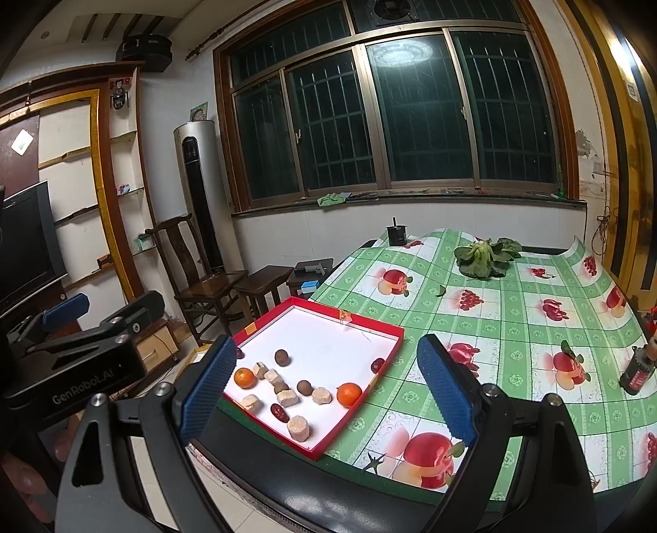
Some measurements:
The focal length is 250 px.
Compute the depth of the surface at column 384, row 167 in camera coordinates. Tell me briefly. About 5.0 ft.
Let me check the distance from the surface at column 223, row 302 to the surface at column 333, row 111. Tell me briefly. The distance is about 5.1 ft.
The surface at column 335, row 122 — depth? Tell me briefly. I'd say 5.4 ft.
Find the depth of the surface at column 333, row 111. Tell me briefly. 5.3 ft or so.
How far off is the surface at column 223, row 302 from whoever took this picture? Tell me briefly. Its depth is about 5.1 ft.
